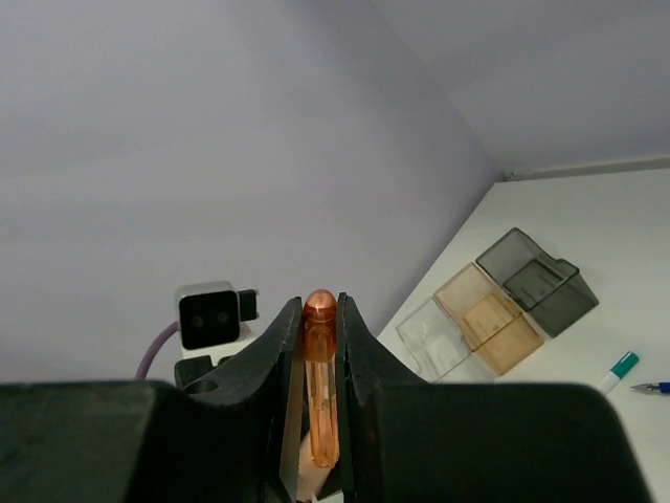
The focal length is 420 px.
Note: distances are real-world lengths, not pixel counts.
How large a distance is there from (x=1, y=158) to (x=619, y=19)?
32.62 inches

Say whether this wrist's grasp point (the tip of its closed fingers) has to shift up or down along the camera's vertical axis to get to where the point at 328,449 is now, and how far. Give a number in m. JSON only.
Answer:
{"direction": "down", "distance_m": 0.053}

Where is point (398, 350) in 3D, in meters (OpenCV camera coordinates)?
(0.108, 0.169, 0.729)

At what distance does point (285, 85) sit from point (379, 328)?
0.487 m

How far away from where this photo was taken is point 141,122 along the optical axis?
0.631 m

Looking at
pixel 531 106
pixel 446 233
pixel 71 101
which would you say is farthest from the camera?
pixel 446 233

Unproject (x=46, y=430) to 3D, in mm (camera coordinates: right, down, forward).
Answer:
(-23, 14, 32)

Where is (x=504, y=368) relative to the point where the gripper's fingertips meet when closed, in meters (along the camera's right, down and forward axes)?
(0.220, 0.127, 0.380)

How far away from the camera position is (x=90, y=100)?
60.0 centimetres

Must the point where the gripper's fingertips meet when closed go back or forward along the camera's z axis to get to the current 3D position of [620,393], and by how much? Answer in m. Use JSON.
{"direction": "forward", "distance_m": 0.268}

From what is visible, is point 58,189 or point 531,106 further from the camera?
point 531,106

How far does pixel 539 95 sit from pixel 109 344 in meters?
0.802

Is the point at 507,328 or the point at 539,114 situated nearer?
the point at 507,328

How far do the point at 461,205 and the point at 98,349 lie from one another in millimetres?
722

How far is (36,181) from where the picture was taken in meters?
0.585

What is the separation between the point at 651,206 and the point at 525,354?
0.866 ft

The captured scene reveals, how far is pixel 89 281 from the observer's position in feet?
2.057

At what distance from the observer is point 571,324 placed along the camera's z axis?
0.511 m

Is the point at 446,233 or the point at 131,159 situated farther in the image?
the point at 446,233

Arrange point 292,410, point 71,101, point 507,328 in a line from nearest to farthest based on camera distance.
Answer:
point 292,410 → point 507,328 → point 71,101

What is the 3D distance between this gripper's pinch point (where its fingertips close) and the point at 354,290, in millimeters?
655

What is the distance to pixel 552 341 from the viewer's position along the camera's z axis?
0.516 metres

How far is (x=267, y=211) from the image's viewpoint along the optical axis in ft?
2.367

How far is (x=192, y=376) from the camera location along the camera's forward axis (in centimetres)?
24.7

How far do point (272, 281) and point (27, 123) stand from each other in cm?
42.8

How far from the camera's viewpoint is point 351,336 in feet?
0.344

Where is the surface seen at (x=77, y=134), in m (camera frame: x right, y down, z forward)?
(-0.379, -0.175, 0.599)
